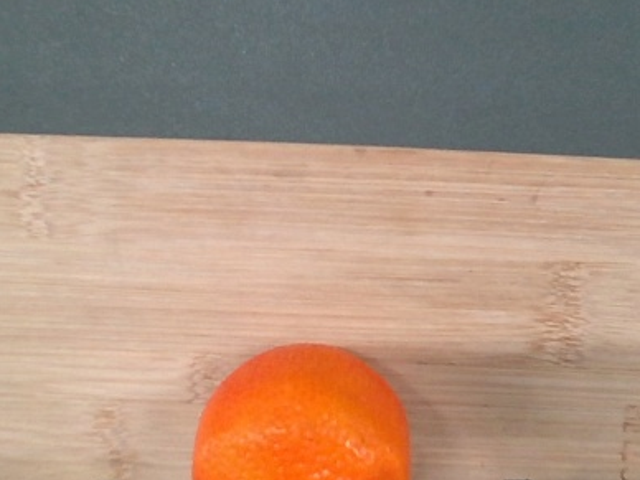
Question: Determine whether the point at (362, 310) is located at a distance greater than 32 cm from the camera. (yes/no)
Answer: no

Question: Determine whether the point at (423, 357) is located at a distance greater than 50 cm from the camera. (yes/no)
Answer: no

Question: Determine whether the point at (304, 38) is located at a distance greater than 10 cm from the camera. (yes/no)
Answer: yes

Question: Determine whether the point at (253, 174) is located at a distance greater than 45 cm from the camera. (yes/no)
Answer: no

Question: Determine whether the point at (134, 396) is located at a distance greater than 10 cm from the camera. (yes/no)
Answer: yes

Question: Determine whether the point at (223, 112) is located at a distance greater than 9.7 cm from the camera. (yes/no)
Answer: yes

